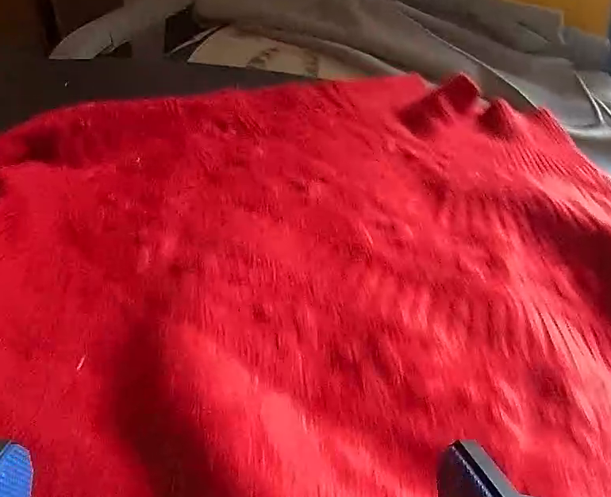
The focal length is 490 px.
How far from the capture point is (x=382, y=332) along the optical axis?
0.191 meters

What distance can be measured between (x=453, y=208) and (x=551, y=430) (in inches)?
5.20

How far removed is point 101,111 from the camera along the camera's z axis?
0.320m

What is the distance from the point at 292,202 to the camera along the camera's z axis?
0.255 m

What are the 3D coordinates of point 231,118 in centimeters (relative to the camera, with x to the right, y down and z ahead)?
(-4.9, -8.9, 32.5)

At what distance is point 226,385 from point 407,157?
0.186 metres

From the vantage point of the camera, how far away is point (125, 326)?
193mm

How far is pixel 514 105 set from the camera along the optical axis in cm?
59.6

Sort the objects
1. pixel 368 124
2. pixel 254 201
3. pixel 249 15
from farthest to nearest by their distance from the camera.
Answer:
1. pixel 249 15
2. pixel 368 124
3. pixel 254 201

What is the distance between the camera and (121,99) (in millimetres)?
409

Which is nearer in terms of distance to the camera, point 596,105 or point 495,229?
point 495,229

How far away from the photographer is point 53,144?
0.293 meters

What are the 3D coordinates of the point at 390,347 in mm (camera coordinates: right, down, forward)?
(33, 37, 185)

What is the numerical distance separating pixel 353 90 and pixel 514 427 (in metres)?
0.267

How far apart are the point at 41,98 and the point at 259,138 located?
272mm

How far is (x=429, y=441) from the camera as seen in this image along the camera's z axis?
0.504 feet

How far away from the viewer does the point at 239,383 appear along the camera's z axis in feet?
0.546

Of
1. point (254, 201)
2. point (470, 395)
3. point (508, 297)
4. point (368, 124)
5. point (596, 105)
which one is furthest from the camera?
point (596, 105)

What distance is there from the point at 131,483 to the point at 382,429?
87 millimetres

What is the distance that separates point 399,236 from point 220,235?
3.41 inches

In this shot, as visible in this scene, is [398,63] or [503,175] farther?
[398,63]

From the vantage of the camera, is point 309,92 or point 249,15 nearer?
point 309,92

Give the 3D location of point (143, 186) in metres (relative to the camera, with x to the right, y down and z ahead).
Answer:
(-0.092, -0.037, 0.270)
